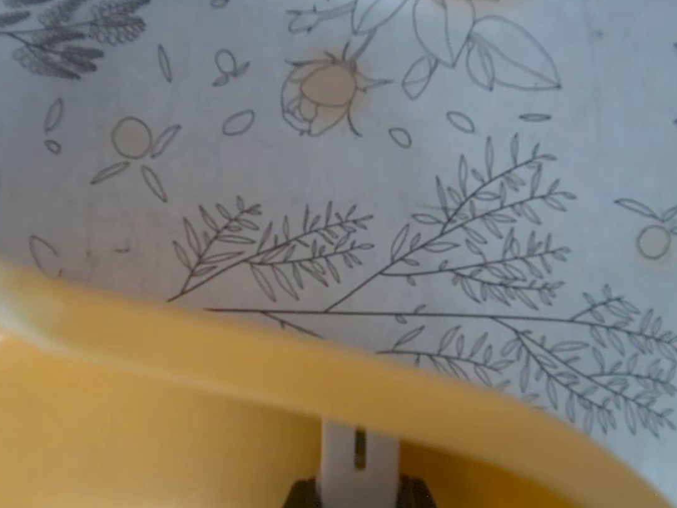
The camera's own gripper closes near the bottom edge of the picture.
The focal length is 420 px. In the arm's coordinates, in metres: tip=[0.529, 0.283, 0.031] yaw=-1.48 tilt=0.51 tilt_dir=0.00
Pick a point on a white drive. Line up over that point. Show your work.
White drive: at (357, 453)
Going straight down, the gripper lands at: (359, 502)
Gap right in the picture ≈ -0.001 m
Gap up in the picture ≈ 0.014 m
Picture right, in the arm's axes = (cos(yaw), sin(yaw)) = (cos(-1.48), sin(-1.48)) = (0.091, -0.996)
Picture up, in the arm's axes = (-sin(yaw), cos(yaw)) = (0.996, 0.091)
Move = gap right × picture right + gap up × picture up = -0.001 × (0.091, -0.996) + 0.014 × (0.996, 0.091) = (0.014, 0.002) m
Target = tip + move = (0.529, 0.283) + (0.014, 0.002) = (0.543, 0.285) m
Length of the move = √(0.014² + 0.002²) = 0.014 m
Lined up already (within 0.02 m)? 0.014 < 0.02, so yes
